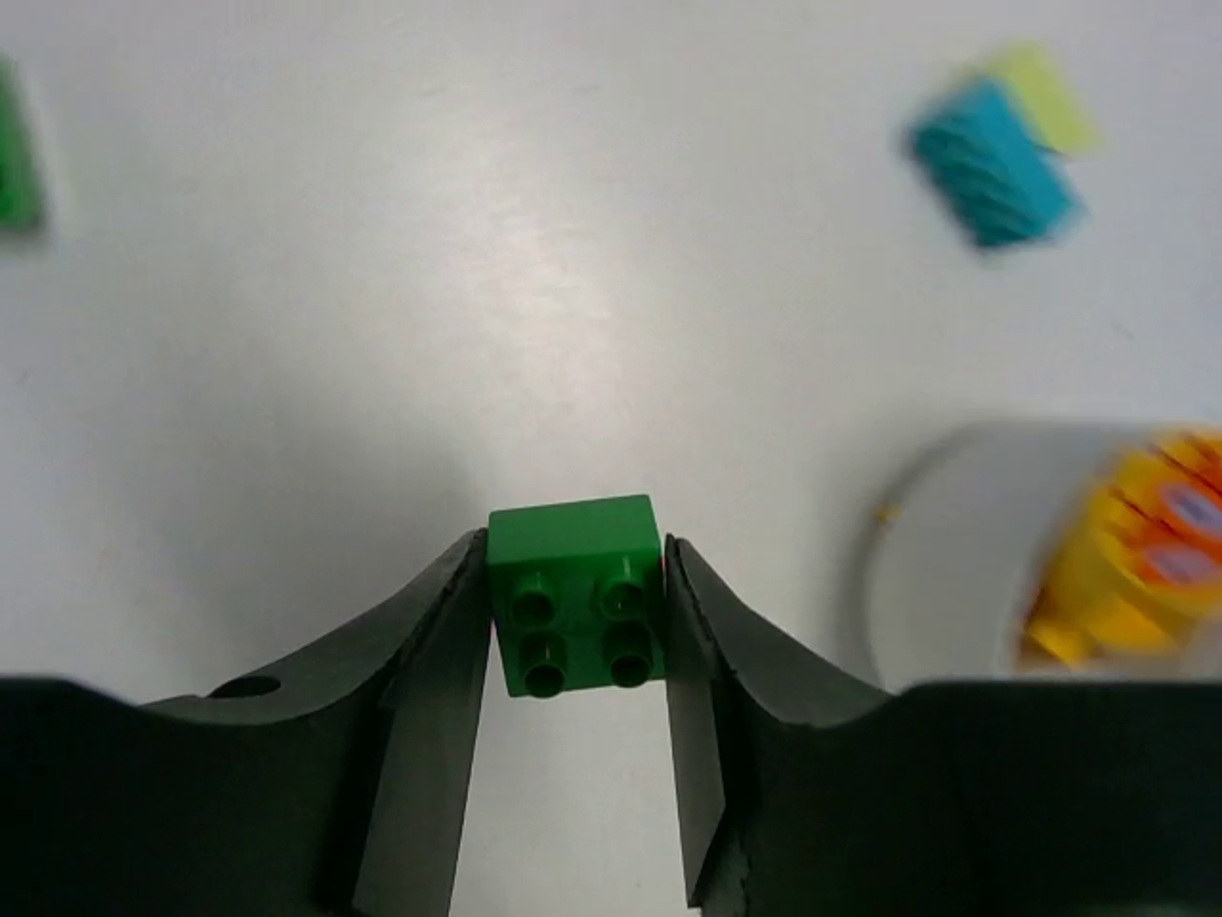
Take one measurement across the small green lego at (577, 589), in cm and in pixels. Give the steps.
Physical span ~ 3.5 cm
Opposite edges: (568, 505), (588, 687)
Span in the image = sqrt((588 - 568)**2 + (687 - 505)**2) = 183 px
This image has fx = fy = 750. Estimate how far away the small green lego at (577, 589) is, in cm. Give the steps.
Depth = focal length * physical span / span in the image = 750 * 3.5 / 183 = 14.3 cm
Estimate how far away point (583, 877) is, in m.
0.300
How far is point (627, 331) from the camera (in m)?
0.271
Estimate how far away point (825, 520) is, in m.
0.302
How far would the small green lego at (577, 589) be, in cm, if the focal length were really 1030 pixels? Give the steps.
Depth = focal length * physical span / span in the image = 1030 * 3.5 / 183 = 19.7 cm
